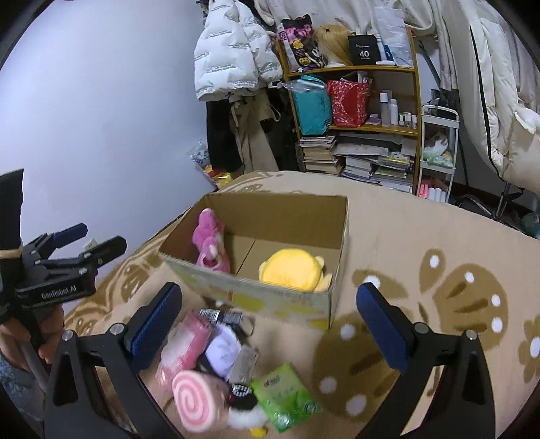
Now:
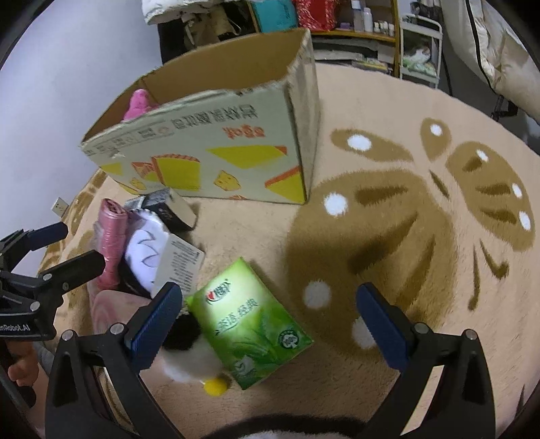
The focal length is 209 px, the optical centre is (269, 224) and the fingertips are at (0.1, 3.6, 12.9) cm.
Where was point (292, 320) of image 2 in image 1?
[312, 398]
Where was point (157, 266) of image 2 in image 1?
[231, 363]
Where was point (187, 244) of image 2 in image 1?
[250, 350]
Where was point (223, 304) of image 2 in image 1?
[275, 388]
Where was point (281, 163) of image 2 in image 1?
[319, 315]
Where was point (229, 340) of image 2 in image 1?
[276, 407]
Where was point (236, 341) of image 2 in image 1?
[280, 408]
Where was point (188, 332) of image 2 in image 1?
[249, 401]
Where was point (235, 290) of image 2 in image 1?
[283, 381]
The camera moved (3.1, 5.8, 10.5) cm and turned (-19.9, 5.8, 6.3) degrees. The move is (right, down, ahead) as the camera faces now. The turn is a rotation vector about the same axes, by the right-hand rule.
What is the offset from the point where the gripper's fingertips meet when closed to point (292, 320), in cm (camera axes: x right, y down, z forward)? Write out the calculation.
Same point in image 1: (312, 398)
Lens distortion: too large to triangulate
Depth ≈ 11.1 cm
Right of the camera ≈ 1.3 cm
Down from the camera ≈ 5.5 cm
From the fingertips = (right, down, depth) − fingertips = (1.3, 5.5, 11.1) − (0.1, 3.6, 12.9) = (1.2, 1.9, -1.8) cm
Would closing now pinch that exact spot? maybe
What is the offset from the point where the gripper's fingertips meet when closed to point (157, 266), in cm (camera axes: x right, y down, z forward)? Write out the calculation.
Same point in image 1: (231, 363)
Lens distortion: too large to triangulate
Depth ≈ 13.1 cm
Right of the camera ≈ -7.9 cm
Down from the camera ≈ 3.0 cm
From the fingertips = (right, down, depth) − fingertips = (-7.9, 3.0, 13.1) − (0.1, 3.6, 12.9) = (-8.0, -0.6, 0.2) cm
Would closing now pinch that exact spot? no
